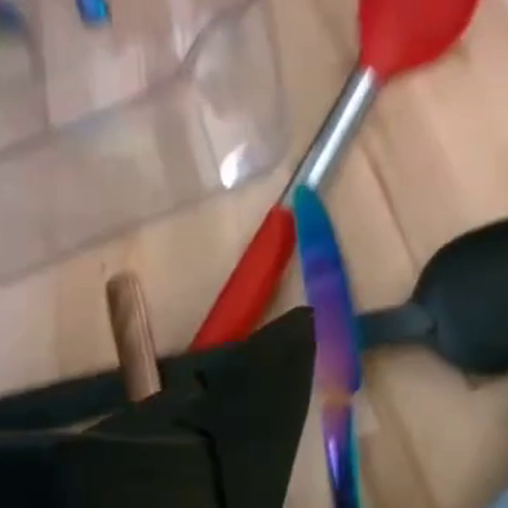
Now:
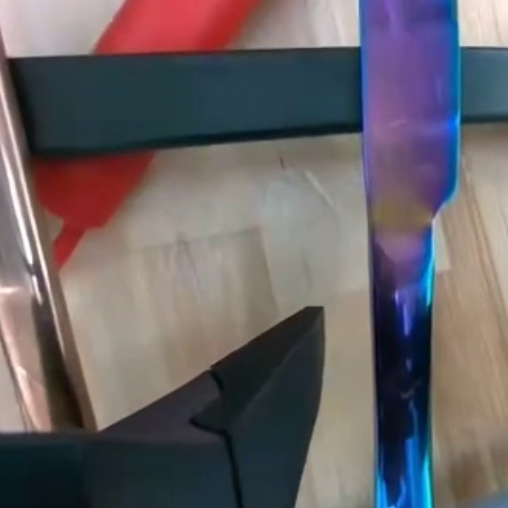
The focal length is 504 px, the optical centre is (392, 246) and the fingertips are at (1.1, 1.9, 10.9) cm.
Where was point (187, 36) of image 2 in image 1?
[237, 319]
